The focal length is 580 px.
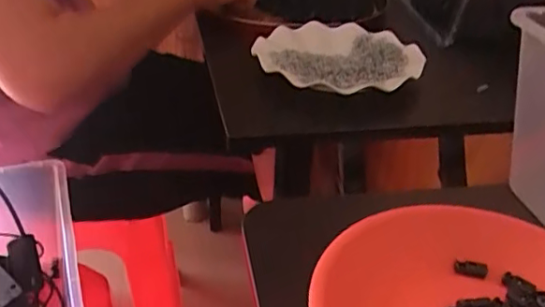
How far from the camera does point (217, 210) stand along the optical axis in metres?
1.576

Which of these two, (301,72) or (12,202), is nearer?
(301,72)

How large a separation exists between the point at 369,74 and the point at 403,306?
301 mm

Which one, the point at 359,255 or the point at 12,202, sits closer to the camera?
the point at 359,255

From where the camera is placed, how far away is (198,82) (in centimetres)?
110.7

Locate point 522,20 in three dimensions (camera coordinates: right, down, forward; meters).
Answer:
(0.185, -0.098, 0.428)

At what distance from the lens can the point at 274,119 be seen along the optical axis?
2.160 ft

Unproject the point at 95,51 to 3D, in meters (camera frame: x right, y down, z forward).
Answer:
(-0.226, -0.131, 0.743)

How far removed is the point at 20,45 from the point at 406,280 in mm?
535

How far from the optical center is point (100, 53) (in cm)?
74.3

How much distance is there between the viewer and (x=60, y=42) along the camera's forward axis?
682 millimetres

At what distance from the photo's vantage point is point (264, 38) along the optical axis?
67.8 cm

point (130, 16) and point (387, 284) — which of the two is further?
point (130, 16)

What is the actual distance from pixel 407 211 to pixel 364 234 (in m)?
0.040

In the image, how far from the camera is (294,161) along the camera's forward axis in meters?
0.583

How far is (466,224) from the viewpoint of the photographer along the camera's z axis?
40.6 centimetres

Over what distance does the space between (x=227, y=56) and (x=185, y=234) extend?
2.755 feet

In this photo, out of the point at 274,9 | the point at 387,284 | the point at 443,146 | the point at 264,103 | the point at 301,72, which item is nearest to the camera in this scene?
the point at 387,284

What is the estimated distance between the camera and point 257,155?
958mm

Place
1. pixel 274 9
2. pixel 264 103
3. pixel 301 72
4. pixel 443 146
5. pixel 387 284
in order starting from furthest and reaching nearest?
1. pixel 274 9
2. pixel 443 146
3. pixel 264 103
4. pixel 301 72
5. pixel 387 284

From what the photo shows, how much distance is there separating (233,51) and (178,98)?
337 millimetres

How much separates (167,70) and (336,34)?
43.2 cm

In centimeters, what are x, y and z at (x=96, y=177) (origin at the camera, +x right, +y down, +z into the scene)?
(-25.6, 3.5, 84.7)
